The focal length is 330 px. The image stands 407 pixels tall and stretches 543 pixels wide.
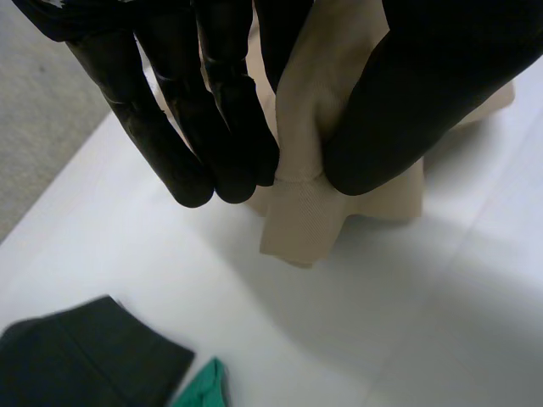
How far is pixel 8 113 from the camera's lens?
17.75 inches

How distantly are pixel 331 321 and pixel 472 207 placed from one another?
85 mm

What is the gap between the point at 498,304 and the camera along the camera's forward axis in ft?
0.429

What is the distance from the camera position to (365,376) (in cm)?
13.8

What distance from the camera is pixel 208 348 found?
7.12 inches

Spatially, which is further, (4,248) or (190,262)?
(4,248)

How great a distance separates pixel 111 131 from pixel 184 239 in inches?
12.64

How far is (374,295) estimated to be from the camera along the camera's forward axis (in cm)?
15.4

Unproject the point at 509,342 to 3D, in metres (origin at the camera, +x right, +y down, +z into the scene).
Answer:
(0.088, 0.051, 0.123)

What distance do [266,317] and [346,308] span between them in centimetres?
4.3

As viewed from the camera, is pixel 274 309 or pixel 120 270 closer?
pixel 274 309

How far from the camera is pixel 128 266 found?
0.267 m

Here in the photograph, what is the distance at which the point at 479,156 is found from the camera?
0.541 ft

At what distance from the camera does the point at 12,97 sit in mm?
449

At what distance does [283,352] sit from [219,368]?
0.034 m

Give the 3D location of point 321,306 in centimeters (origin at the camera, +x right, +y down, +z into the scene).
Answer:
(2.4, 4.9, 16.4)

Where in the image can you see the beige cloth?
(297, 230)

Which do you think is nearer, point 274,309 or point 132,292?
point 274,309
